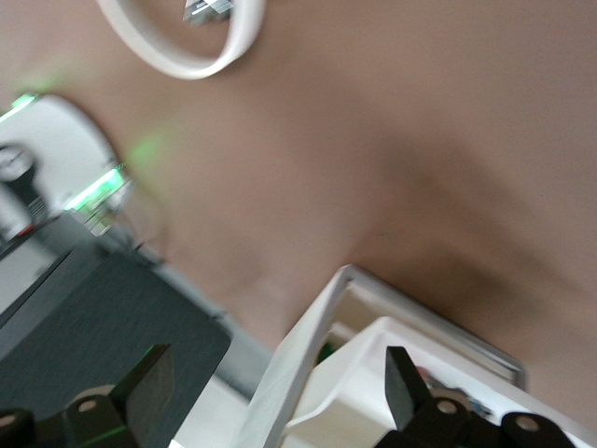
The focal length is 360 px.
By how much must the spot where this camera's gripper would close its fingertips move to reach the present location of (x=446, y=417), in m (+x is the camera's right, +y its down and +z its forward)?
(0.051, -0.010, -0.065)

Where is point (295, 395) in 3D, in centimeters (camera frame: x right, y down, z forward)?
(-0.6, 17.1, 36.8)

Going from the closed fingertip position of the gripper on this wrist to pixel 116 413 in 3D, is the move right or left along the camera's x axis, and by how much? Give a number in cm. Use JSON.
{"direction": "left", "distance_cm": 4.2}

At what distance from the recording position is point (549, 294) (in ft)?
1.227

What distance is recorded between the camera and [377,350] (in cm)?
28.9

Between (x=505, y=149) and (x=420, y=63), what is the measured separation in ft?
0.324

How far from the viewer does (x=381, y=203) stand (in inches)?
15.32

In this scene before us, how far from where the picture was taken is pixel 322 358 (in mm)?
452

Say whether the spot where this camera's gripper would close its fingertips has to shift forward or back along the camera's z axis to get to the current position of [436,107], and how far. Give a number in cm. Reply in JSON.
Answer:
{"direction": "forward", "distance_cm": 12.9}

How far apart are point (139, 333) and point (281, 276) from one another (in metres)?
2.297

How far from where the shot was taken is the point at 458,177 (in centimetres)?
32.8

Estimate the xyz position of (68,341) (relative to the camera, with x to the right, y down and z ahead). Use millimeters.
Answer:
(-1473, 715, 2266)

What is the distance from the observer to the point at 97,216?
2.053ft

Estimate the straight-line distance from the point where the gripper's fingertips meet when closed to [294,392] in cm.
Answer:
23.0

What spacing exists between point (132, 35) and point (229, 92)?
10.4 centimetres

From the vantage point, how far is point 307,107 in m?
0.347

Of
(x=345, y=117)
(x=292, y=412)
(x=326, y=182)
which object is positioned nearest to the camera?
(x=345, y=117)

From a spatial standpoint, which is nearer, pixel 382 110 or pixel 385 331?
pixel 385 331

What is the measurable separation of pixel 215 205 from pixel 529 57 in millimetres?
407

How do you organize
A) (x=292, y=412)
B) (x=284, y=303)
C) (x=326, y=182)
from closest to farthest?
(x=292, y=412) → (x=326, y=182) → (x=284, y=303)

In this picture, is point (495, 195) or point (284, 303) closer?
point (495, 195)

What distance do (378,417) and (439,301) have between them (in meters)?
0.159

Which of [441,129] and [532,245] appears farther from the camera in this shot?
[532,245]

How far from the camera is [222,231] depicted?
57.0cm

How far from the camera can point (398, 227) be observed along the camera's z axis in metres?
0.402

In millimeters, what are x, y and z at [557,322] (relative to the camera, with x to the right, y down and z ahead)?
(283, 104, 396)

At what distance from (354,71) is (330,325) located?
27.9 cm
